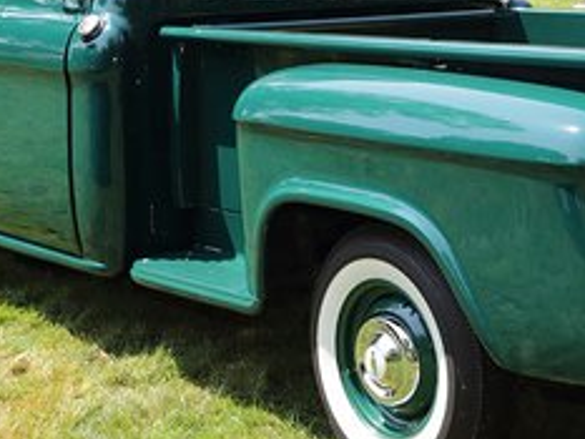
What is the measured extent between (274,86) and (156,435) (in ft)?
3.89

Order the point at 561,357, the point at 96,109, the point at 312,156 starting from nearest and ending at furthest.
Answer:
the point at 561,357, the point at 312,156, the point at 96,109

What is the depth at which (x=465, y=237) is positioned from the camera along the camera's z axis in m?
3.52

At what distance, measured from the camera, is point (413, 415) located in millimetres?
4077

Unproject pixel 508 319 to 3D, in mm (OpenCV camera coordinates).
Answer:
(540, 253, 3457)

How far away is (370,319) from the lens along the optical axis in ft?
13.5

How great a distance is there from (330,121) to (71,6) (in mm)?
1496

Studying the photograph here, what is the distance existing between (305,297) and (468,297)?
1496 mm

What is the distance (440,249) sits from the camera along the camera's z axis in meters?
3.59

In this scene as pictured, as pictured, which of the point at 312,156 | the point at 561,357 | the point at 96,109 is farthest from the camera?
the point at 96,109

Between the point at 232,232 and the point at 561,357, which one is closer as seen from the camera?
the point at 561,357

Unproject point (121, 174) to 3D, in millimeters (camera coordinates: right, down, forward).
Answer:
(-568, -155, 4742)

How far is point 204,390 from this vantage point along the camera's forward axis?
4863 millimetres

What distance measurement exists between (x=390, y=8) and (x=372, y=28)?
35cm

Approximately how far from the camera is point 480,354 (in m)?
3.71

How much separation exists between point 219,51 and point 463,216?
1373 mm

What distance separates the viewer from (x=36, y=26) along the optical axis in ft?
16.3

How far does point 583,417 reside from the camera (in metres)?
4.48

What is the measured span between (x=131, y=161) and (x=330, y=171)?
1.05 meters

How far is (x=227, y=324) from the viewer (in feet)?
18.1

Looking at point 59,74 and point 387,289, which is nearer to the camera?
point 387,289

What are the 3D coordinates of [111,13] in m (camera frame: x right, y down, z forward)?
(-0.62, -0.71, 4.79)
